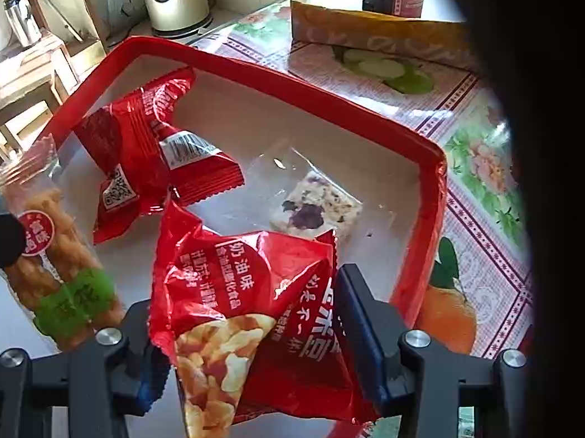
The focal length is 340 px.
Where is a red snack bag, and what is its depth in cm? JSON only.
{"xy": [238, 301], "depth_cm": 8.3}
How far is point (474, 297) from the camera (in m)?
0.158
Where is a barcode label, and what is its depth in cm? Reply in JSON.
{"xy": [182, 147], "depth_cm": 14.4}
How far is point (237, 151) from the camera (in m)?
0.176
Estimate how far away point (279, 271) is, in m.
0.089
